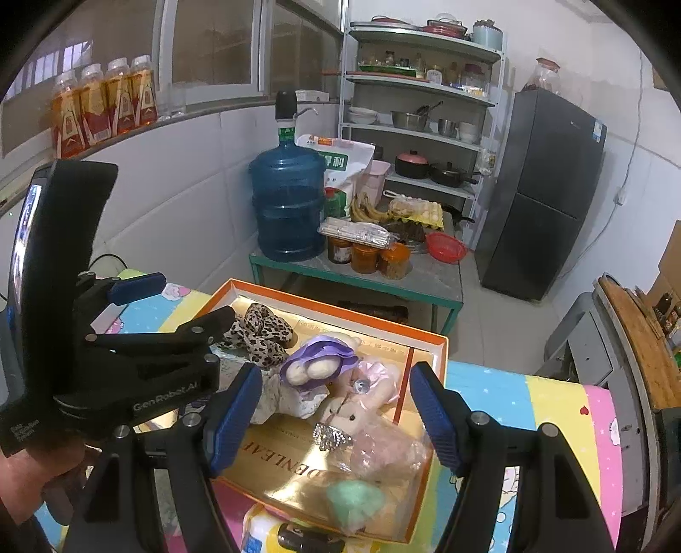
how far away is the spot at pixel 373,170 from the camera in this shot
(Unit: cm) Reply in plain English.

From the lens, the spot at pixel 373,170 is about 112.7cm away.

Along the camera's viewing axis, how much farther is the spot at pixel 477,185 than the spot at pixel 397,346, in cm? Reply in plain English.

Relative to the camera, the spot at pixel 477,185 is deeper than the spot at pixel 397,346 by 115.3cm.

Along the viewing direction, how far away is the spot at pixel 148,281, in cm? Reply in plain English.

The distance between the lens and the spot at pixel 148,281 is 16.5cm.

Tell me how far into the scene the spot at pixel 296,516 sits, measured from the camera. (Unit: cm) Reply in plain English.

The spot at pixel 296,516 lies at roughly 14.0cm from the camera.

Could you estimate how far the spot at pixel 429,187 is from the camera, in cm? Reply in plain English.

The spot at pixel 429,187 lies at roughly 155.6cm from the camera.

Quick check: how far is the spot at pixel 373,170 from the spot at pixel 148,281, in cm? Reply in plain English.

The Euclidean distance from the spot at pixel 373,170 to the spot at pixel 148,281 measures 117.0cm.

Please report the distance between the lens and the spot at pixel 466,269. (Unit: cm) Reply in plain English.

Relative to the camera, the spot at pixel 466,269 sits at a depth of 184.5cm.

